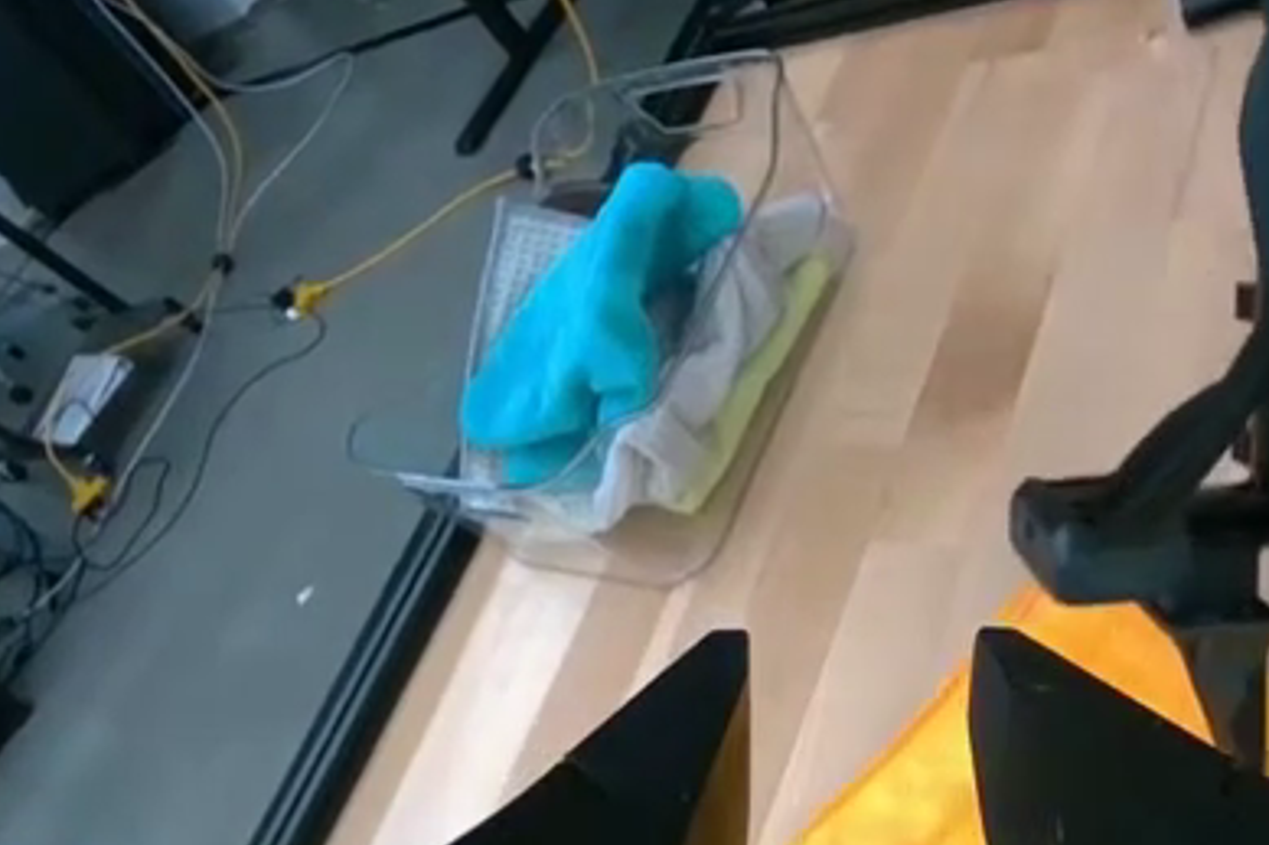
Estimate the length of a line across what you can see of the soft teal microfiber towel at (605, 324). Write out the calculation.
Physical span ≈ 17.2 cm
Edge pixels: (503, 465), (715, 176)
Span in the image = √((715 − 503)² + (465 − 176)²) = 358 px
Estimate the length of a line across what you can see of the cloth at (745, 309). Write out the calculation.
Physical span ≈ 17.8 cm
Edge pixels: (640, 504), (806, 197)
Span in the image = √((806 − 640)² + (504 − 197)²) = 349 px
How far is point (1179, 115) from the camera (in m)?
0.507
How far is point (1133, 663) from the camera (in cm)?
37.1
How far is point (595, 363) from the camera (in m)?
0.449
